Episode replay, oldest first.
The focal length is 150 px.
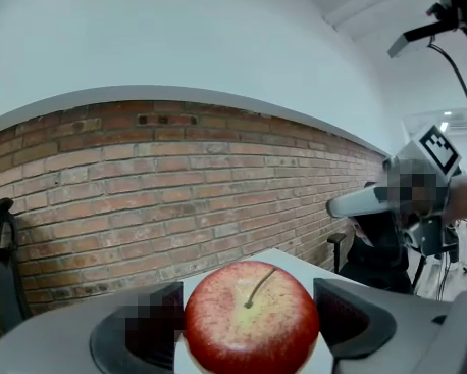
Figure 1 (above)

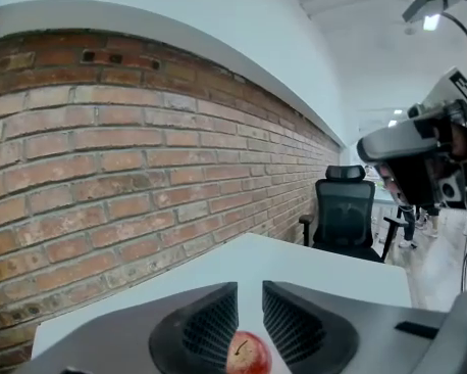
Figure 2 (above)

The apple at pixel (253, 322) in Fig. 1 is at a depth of 5.0 centimetres.
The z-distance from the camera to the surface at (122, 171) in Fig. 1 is 47.3 centimetres.
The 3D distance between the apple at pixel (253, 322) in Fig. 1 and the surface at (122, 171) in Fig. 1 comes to 58.2 centimetres.
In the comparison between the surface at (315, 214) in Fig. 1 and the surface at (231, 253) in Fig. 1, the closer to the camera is the surface at (231, 253) in Fig. 1.
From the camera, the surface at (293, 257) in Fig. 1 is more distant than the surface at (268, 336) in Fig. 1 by 53.8 centimetres.
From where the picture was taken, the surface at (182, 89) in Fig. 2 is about 45.3 centimetres away.
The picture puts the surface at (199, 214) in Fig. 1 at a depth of 57.9 centimetres.
